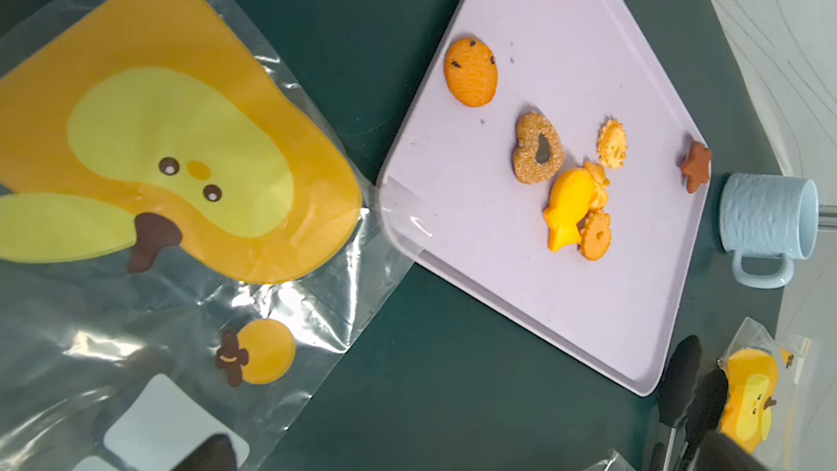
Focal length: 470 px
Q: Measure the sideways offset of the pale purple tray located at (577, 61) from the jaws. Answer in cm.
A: Right by 8.9 centimetres
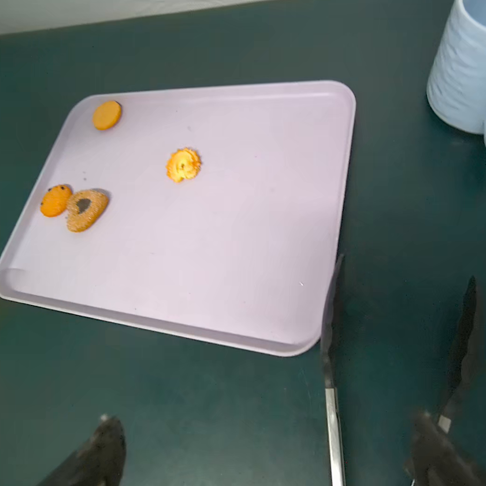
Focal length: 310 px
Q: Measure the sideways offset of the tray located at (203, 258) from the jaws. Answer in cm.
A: Left by 6.3 centimetres
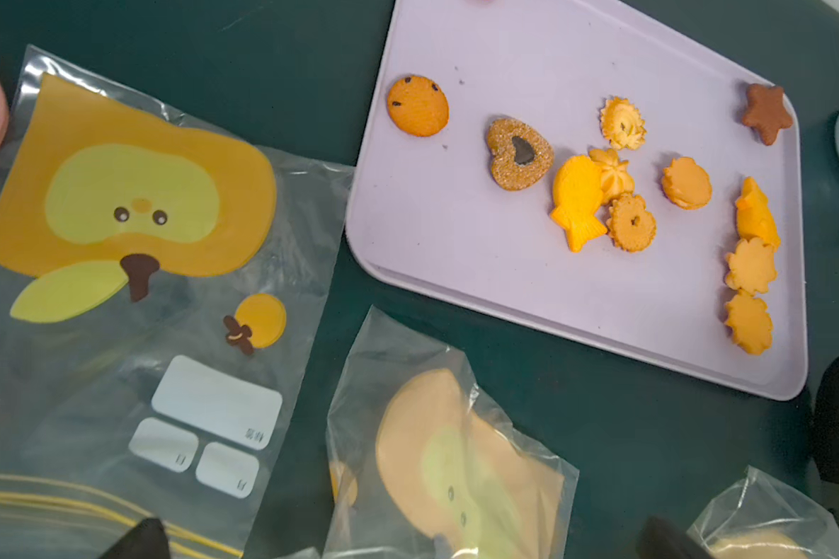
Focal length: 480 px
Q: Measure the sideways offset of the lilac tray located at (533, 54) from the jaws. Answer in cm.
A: Right by 10.0 centimetres
